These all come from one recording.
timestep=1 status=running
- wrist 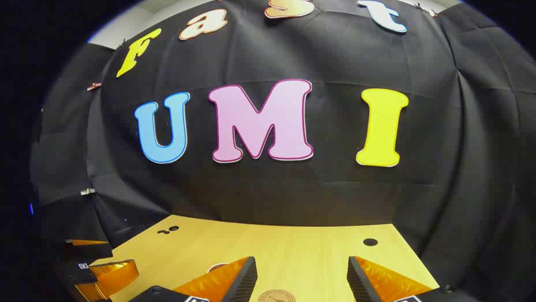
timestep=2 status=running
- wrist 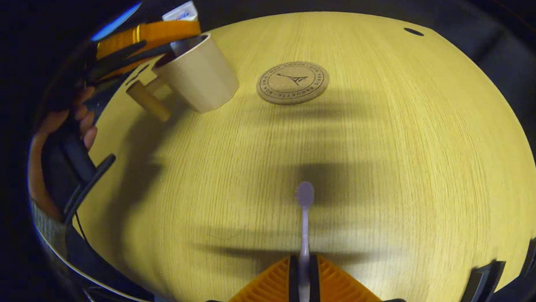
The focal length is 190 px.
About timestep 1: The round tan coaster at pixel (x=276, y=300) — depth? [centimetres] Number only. 28.8
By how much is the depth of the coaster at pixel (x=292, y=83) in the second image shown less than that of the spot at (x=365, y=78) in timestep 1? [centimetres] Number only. 31.5
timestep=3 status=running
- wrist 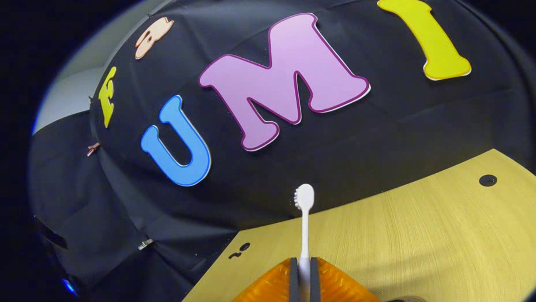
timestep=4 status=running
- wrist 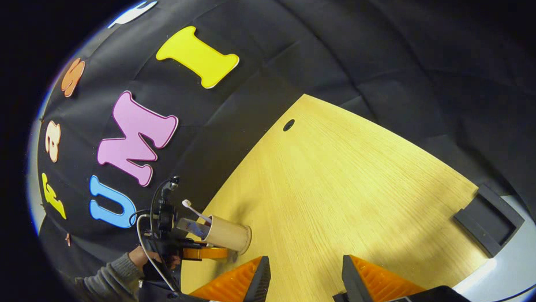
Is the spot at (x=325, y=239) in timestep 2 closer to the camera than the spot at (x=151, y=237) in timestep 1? yes
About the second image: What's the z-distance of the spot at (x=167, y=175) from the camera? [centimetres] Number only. 20.9
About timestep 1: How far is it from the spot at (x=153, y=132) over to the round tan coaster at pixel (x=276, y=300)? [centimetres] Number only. 81.6
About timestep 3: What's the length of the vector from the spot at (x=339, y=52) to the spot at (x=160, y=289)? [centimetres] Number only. 122.6
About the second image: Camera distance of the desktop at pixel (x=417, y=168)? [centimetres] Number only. 13.1
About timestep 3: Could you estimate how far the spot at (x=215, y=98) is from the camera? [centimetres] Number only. 49.1
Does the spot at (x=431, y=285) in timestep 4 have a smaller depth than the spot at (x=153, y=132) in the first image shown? yes
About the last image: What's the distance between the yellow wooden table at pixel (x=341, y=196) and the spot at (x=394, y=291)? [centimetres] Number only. 22.4
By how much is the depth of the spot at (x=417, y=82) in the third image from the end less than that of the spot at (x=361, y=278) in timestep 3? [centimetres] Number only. 6.2
